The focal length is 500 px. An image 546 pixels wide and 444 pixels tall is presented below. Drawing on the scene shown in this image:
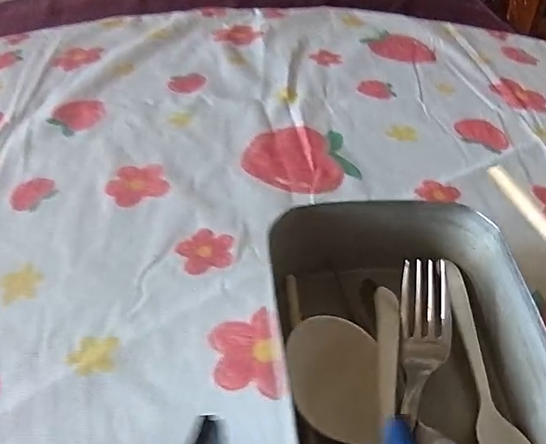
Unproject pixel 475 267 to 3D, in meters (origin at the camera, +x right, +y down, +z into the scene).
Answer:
(0.113, 0.023, 0.263)

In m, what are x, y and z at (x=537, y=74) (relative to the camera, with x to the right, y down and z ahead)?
(0.309, -0.189, 0.521)

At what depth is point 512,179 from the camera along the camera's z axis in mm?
363

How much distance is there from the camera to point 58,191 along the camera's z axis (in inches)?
13.09

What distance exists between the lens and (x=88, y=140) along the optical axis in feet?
1.23

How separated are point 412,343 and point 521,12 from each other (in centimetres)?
97.3

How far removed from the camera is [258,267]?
28.7cm

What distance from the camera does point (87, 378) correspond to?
0.23 meters

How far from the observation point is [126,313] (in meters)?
0.26

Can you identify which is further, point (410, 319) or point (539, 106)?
point (539, 106)

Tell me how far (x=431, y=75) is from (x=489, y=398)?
35.6cm

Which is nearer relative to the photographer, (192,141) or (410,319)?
(410,319)

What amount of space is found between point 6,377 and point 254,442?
0.14 metres

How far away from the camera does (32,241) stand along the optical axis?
0.30 m

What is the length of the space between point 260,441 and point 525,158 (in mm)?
322

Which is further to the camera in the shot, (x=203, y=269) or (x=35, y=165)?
(x=35, y=165)

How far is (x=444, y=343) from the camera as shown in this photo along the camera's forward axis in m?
0.22

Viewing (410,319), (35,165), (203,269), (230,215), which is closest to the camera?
(410,319)

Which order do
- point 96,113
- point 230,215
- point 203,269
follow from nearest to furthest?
point 203,269 → point 230,215 → point 96,113

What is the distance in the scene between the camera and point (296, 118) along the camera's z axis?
40.0cm

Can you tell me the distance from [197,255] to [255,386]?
0.302 feet

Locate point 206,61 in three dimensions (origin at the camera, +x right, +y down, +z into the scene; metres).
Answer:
(-0.066, -0.159, 0.471)

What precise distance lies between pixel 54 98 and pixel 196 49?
0.15m
